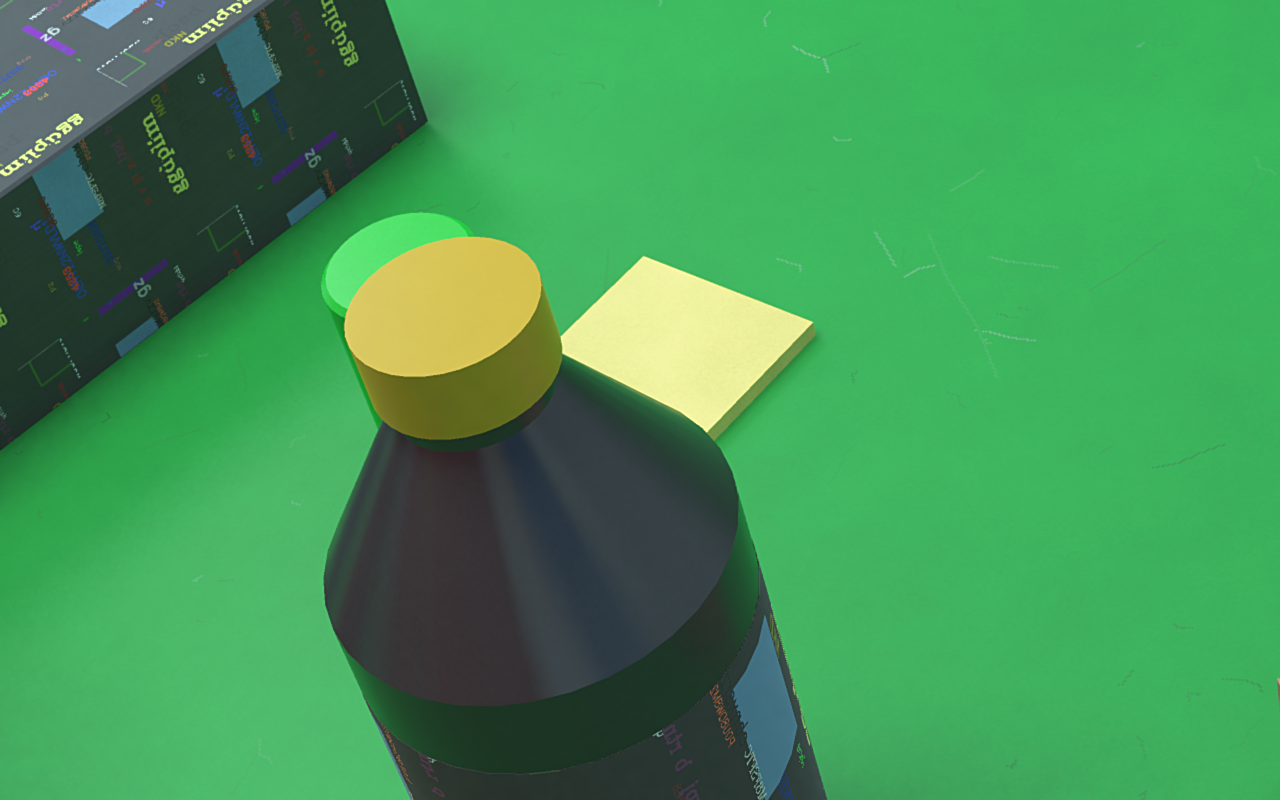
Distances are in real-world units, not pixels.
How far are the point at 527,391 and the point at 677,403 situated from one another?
21.9cm

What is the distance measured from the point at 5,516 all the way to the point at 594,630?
0.911 ft

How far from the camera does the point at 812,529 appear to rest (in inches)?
22.83

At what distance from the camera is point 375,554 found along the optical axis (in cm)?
41.3

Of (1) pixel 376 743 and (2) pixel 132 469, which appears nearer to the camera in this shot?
(1) pixel 376 743

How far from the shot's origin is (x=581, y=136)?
697mm

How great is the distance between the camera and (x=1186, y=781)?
1.679 ft

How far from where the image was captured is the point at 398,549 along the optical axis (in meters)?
0.41

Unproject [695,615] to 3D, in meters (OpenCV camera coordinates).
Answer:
(0.008, 0.033, 0.412)

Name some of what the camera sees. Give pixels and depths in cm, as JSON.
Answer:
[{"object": "bottle", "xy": [547, 563], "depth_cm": 40.2}]

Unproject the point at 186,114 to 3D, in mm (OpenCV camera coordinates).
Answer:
(-111, -70, 658)

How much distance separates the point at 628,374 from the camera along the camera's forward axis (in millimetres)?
622

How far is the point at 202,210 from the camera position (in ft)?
2.21

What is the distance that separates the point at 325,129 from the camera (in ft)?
2.27

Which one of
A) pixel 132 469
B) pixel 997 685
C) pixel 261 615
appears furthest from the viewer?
pixel 132 469

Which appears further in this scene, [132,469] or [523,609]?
[132,469]

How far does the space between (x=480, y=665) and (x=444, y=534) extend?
0.02m

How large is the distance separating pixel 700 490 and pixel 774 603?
0.15m
